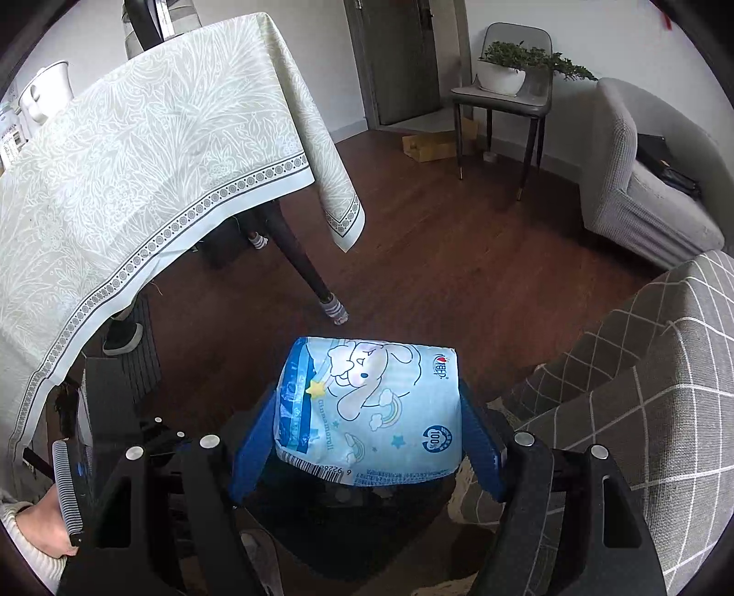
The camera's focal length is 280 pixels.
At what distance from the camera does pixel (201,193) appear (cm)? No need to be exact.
around 31 cm
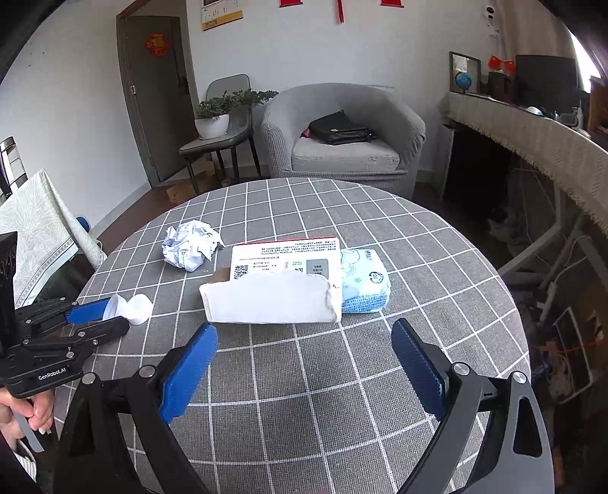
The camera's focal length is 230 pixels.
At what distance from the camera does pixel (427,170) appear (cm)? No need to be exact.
around 138 cm
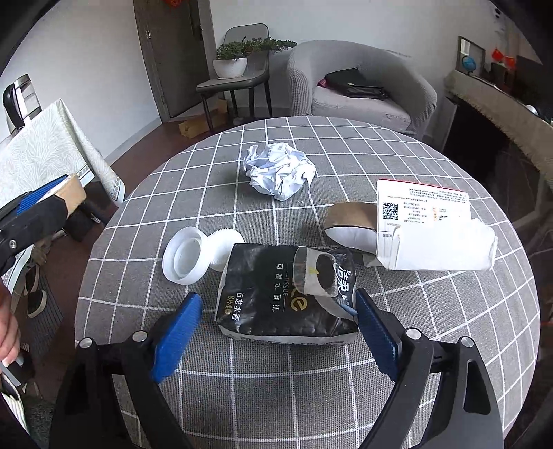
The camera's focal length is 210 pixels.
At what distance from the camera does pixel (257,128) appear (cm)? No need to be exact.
around 28 cm
